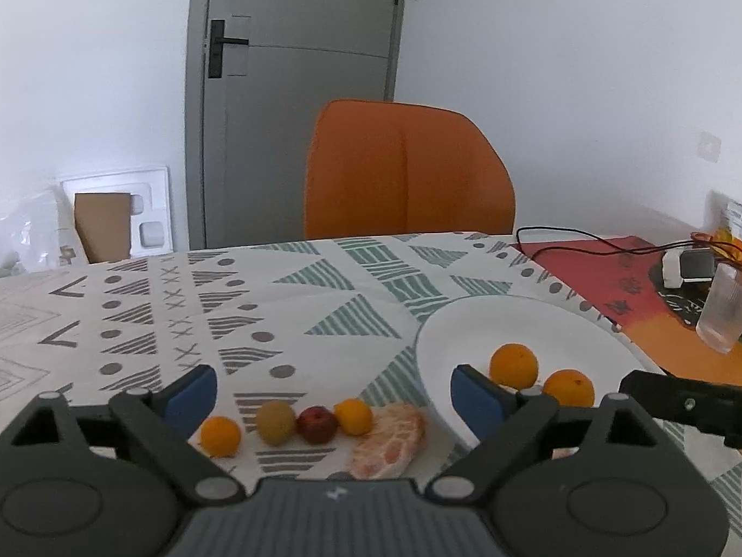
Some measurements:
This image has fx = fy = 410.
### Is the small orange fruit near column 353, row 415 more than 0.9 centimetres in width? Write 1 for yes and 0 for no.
1

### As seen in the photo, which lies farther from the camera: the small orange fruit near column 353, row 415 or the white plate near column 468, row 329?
Of the small orange fruit near column 353, row 415 and the white plate near column 468, row 329, the one farther from the camera is the white plate.

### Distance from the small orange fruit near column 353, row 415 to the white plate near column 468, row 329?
A string stretched from the white plate near column 468, row 329 to the small orange fruit near column 353, row 415 would measure 0.128 metres.

